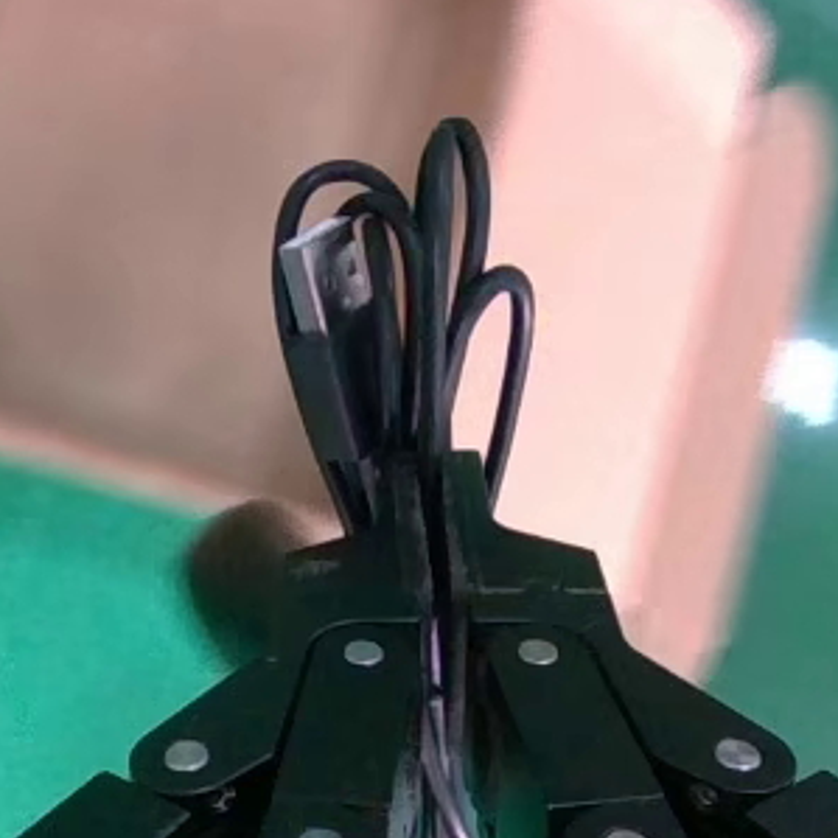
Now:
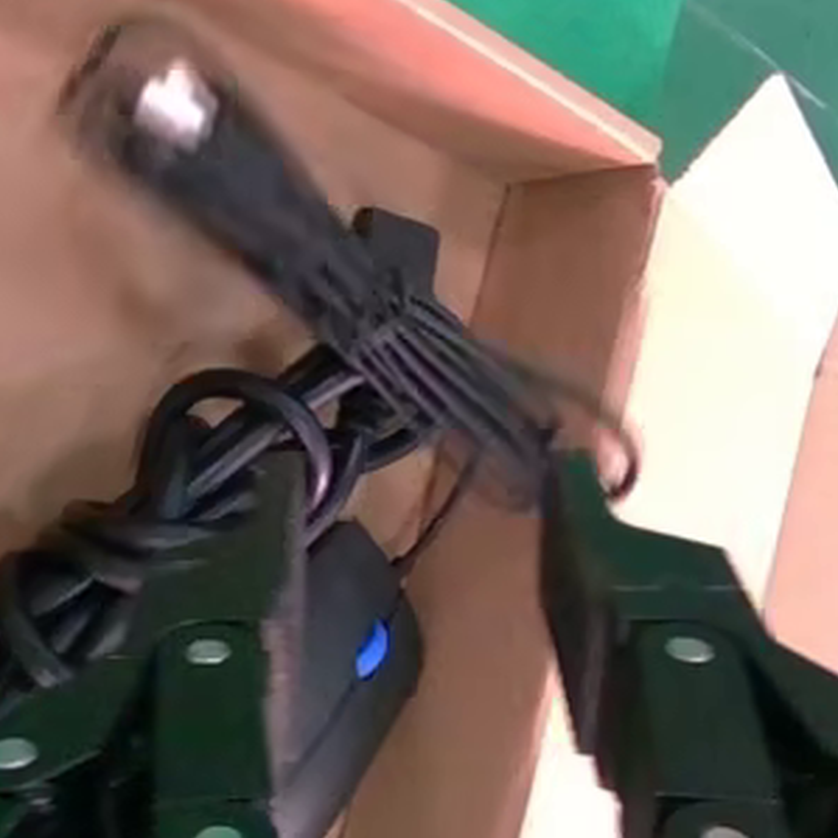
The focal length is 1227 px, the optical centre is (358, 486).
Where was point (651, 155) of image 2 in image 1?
out of view
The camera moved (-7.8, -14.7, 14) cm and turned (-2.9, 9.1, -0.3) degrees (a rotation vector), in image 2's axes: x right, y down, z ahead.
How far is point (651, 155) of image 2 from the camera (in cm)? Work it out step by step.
Same point in image 1: out of view, so can't triangulate
Estimated depth ≈ 29.8 cm
